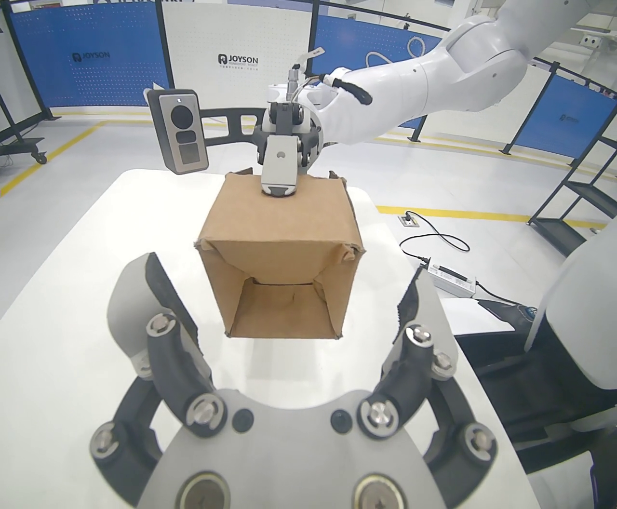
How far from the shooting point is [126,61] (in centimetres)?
213.0

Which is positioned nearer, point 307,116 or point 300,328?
point 300,328

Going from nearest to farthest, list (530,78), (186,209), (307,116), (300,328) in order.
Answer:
(300,328)
(307,116)
(186,209)
(530,78)

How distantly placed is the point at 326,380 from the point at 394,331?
125mm

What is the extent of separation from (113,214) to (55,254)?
0.115 meters

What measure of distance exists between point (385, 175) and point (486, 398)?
2160 millimetres

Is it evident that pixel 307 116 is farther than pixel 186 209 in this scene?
No

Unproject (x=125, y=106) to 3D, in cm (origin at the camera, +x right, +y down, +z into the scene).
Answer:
(-188.6, -169.0, 242.4)

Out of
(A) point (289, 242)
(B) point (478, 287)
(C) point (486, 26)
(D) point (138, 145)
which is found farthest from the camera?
(D) point (138, 145)

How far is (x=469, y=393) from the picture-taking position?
26.8 cm

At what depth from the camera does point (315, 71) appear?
92.30 inches

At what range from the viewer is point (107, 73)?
2177mm

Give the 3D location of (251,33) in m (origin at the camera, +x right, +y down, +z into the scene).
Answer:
(-0.409, -2.144, 2.073)

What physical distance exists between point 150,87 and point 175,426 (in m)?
3.215

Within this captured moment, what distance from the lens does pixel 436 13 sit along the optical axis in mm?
2201

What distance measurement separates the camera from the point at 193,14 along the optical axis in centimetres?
193.2

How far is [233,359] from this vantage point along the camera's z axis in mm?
264

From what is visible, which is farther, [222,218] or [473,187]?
[473,187]

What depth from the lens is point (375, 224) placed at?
504 millimetres

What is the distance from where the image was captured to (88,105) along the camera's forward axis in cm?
236.3

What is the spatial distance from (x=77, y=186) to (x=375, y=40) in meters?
2.923

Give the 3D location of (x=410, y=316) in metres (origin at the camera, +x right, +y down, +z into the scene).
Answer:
(0.047, 0.023, 0.092)

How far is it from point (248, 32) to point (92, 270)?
2784 millimetres
